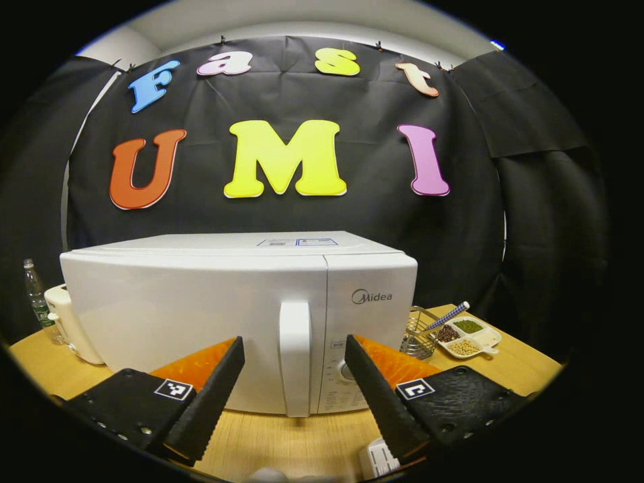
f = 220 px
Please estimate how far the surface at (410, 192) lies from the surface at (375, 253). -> 53.0 cm
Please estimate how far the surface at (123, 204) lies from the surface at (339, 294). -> 71.1 cm
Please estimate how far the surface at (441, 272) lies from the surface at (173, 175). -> 91.2 cm
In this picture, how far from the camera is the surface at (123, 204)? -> 44.3 cm
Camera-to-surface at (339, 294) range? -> 14.5 cm
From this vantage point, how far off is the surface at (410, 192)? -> 60.9 cm
